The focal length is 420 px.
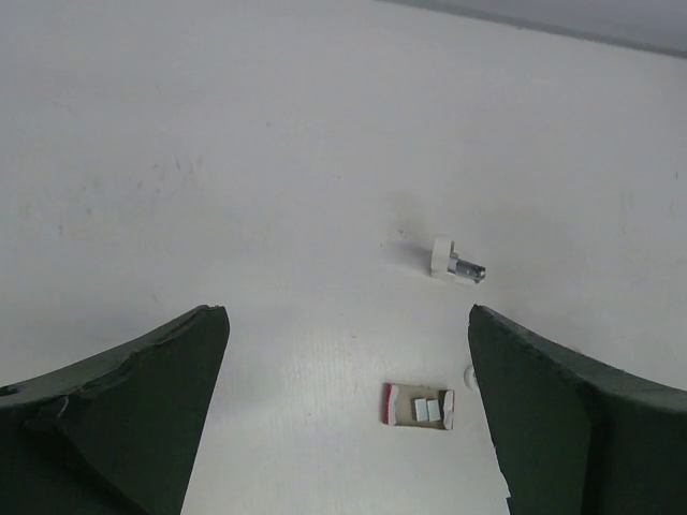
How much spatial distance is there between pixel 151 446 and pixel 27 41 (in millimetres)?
445

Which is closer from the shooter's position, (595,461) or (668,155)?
(595,461)

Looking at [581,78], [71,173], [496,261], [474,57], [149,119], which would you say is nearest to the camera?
[71,173]

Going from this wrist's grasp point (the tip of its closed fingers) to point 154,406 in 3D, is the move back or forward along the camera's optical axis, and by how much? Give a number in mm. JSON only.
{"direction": "back", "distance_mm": 53}

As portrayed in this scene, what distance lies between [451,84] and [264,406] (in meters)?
0.423

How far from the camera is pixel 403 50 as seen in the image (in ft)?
1.638

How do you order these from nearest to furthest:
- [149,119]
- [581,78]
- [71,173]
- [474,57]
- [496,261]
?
[71,173], [149,119], [496,261], [474,57], [581,78]

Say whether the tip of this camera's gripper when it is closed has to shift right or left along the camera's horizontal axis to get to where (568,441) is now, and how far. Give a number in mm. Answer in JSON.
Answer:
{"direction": "right", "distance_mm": 44}

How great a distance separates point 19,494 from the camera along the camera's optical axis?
6.2 centimetres

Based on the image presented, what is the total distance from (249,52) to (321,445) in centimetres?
40.1

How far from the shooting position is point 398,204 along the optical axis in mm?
455

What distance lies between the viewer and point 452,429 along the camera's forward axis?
0.419 meters

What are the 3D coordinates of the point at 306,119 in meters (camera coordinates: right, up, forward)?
(-0.040, 0.150, 0.443)

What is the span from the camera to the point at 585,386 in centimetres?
7.8

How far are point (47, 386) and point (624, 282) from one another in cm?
60.8

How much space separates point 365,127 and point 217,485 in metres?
0.377

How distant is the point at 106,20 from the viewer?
1.324 feet

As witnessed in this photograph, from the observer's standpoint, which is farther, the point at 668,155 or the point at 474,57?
the point at 668,155

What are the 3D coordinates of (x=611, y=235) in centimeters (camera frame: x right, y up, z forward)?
(34.4, 3.4, 53.7)

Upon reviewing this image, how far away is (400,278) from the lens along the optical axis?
0.437m

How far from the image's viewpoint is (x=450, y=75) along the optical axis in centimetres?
51.3

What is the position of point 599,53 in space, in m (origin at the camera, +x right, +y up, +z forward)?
(0.371, 0.303, 0.605)

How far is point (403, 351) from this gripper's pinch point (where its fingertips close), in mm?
287

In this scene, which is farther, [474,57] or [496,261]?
[474,57]

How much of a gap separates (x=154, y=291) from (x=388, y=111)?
0.311 metres

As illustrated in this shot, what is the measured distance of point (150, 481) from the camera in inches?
3.76

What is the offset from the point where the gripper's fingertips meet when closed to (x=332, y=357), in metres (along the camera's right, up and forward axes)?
(-0.011, -0.073, 0.250)
